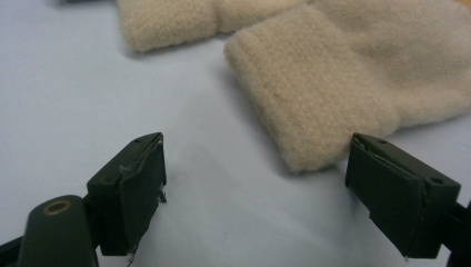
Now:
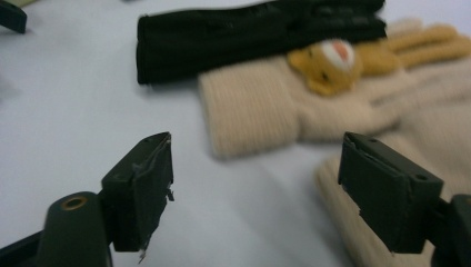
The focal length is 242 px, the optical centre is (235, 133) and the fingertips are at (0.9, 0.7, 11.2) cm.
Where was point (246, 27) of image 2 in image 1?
out of view
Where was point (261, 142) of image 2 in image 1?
[175, 32]
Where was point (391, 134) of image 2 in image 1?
[305, 5]
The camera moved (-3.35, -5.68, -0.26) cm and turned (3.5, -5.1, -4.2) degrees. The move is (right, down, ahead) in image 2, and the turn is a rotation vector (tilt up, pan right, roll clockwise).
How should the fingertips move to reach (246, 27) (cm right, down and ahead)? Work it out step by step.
In image 1: out of view, so can't triangulate
Estimated depth ≈ 19.2 cm
Right of the camera = (x - centre x) × depth / focal length = (246 - 235) × 19.2 / 242 = 0.9 cm
Down from the camera = (y - centre y) × depth / focal length = (27 - 133) × 19.2 / 242 = -8.4 cm
Offset = (right, down, depth) - fingertips = (0.9, -8.4, 19.2) - (0.9, 0.7, 11.2) = (0.0, -9.1, 8.0) cm
Would closing now pinch that exact spot? no
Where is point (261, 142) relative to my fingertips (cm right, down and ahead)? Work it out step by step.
In image 1: (175, 32)
Lens distortion: small
Corrected for the turn = (175, 32) rotated by (-3.5, 5.1, 4.2) degrees = (205, 47)
Parallax in y = 47 - 142 = -95 px
Pixels from centre = 47 - 133 = -86 px
Depth = (focal length × move down - pixels from centre × move ahead) / parallax = (242 × (-5.68) - (-86) × (-0.26)) / (-95) = (-1374.56 - 22.36) / (-95) = -1396.92 / (-95) = 14.7 cm
Right of the camera = (x - centre x) × depth / focal length = (261 - 235) × 14.7 / 242 = 1.6 cm
Down from the camera = (y - centre y) × depth / focal length = (142 - 133) × 14.7 / 242 = 0.5 cm
Offset = (right, down, depth) - fingertips = (1.6, 0.5, 14.7) - (0.9, 0.7, 11.2) = (0.7, -0.2, 3.5) cm
Would closing now pinch that exact spot? no
